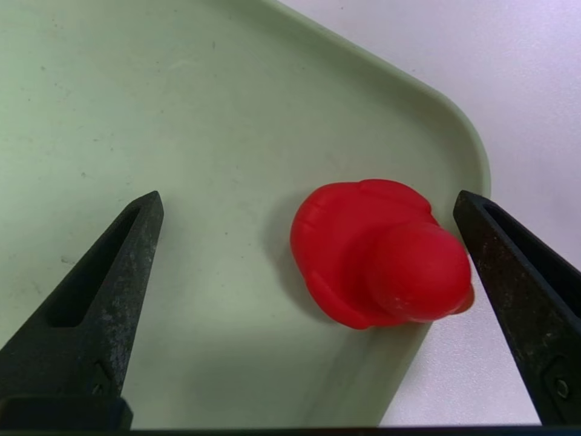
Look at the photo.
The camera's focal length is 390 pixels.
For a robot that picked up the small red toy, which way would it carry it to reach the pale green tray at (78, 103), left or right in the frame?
left
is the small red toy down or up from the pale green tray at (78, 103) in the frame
down
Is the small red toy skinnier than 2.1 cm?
no
